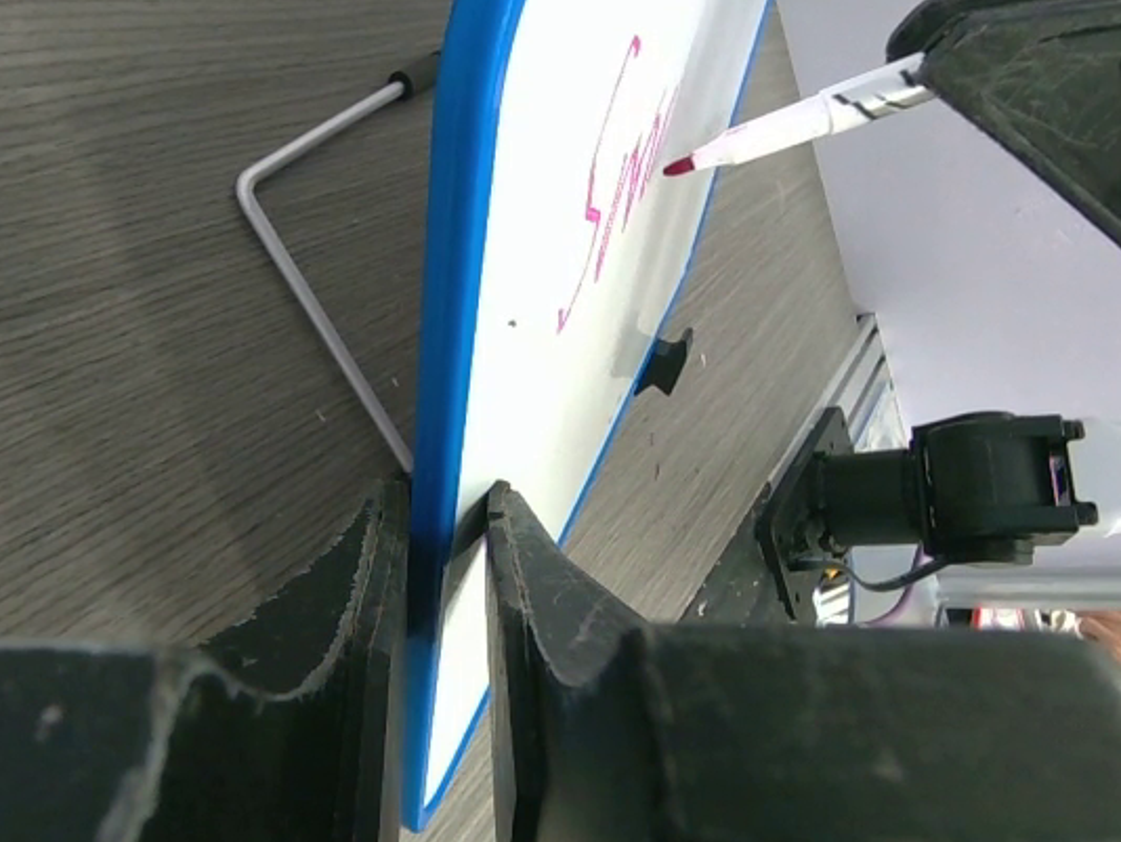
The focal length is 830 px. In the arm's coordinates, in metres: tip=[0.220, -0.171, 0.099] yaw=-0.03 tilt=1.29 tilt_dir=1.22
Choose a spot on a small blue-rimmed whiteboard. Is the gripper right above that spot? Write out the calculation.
Small blue-rimmed whiteboard: pixel (609, 9)
Spot straight below the gripper: (186, 537)
Gap right in the picture: about -0.023 m (as if seen from straight overhead; perspective puts the point's pixel right of the landing spot)
Gap up in the picture: about 0.063 m
Picture right, in the arm's axes = (cos(yaw), sin(yaw)) = (cos(-0.03), sin(-0.03)) = (1.000, -0.030)
Picture up, in the arm's axes = (-sin(yaw), cos(yaw)) = (0.030, 1.000)
Move = gap right * picture right + gap up * picture up = -0.023 * (1.000, -0.030) + 0.063 * (0.030, 1.000) = (-0.021, 0.064) m
Target = tip + move = (0.220, -0.171) + (-0.021, 0.064) = (0.199, -0.107) m
Length of the move = sqrt((-0.021)^2 + 0.064^2) = 0.067 m
Lined up (within 0.02 m)? 0.067 >= 0.02, so no
